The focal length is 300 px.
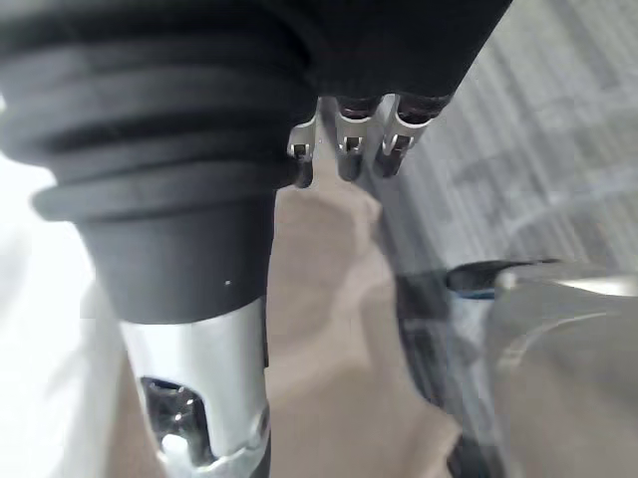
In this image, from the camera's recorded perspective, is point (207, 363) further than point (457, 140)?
No

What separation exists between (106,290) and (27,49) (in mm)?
41

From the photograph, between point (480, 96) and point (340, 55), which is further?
point (480, 96)

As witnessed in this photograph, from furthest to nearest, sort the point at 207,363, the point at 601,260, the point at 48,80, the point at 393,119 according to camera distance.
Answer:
the point at 601,260 > the point at 393,119 > the point at 207,363 > the point at 48,80

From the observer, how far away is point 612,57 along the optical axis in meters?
0.53

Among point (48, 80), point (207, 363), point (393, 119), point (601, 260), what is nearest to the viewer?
point (48, 80)

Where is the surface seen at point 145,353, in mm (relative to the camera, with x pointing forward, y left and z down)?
(61, 33, 21)

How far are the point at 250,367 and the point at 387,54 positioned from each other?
75 millimetres

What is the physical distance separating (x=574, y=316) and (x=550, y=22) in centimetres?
70.6

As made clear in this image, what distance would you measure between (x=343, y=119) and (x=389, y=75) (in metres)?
0.05

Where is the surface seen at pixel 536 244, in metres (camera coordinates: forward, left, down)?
(0.547, -0.410, -0.012)

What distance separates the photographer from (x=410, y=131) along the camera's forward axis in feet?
0.44

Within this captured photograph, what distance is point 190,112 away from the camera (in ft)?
0.15

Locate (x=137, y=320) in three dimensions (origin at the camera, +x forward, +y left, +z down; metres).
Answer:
(0.059, 0.034, 0.014)

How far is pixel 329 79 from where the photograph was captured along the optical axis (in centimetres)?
6.6

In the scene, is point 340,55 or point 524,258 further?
point 524,258

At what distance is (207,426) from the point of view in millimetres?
66

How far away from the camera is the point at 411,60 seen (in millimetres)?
68

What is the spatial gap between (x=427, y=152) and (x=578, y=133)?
0.851 ft

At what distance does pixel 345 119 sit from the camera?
0.404 ft

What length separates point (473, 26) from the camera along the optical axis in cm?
6.2

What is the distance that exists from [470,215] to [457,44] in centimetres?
61.4

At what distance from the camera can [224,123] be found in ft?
0.16
